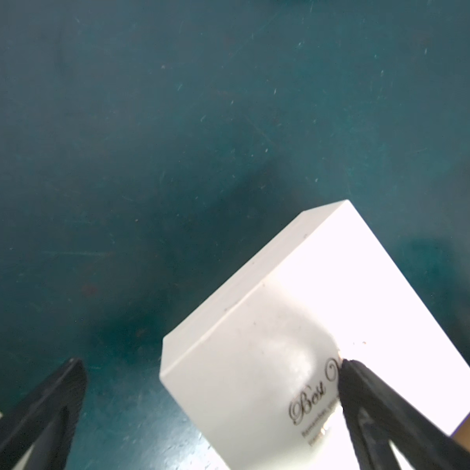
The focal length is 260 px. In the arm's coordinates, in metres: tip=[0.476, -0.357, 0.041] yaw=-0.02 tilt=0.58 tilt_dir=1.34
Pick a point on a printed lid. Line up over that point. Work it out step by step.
Printed lid: at (309, 310)
Where the gripper would land: (213, 378)
Offset right in the image ≈ 0.032 m
Offset up in the image ≈ 0.024 m
Image right, in the arm's axes = (cos(yaw), sin(yaw)) = (cos(-0.02), sin(-0.02)) = (1.000, -0.020)
Image up, in the arm's axes = (-sin(yaw), cos(yaw)) = (0.020, 1.000)
Move = offset right · image right + offset up · image up = 0.032 · (1.000, -0.020) + 0.024 · (0.020, 1.000) = (0.032, 0.023) m
Target = tip + move = (0.476, -0.357) + (0.032, 0.023) = (0.508, -0.334) m
Length of the move = √(0.032² + 0.023²) = 0.039 m
Already lined up (within 0.02 m)? 0.039 ≥ 0.02, so no
